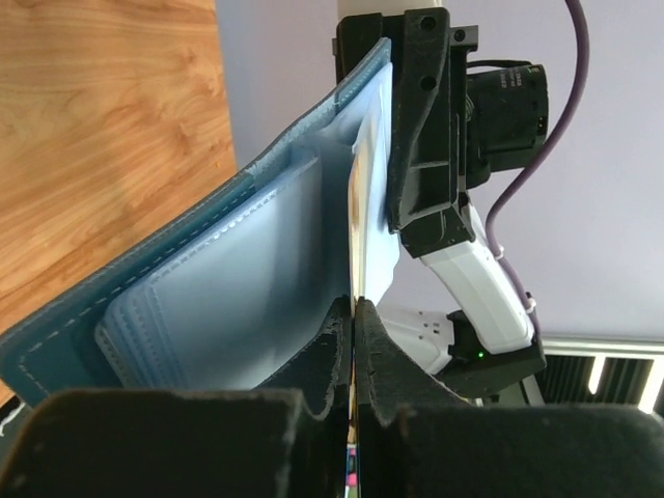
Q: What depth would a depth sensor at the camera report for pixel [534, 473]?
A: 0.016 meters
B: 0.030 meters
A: B
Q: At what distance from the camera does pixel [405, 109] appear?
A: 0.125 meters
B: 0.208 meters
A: B
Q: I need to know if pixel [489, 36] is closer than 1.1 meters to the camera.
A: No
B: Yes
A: B
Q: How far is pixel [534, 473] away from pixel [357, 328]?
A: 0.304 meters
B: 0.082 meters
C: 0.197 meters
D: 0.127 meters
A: B
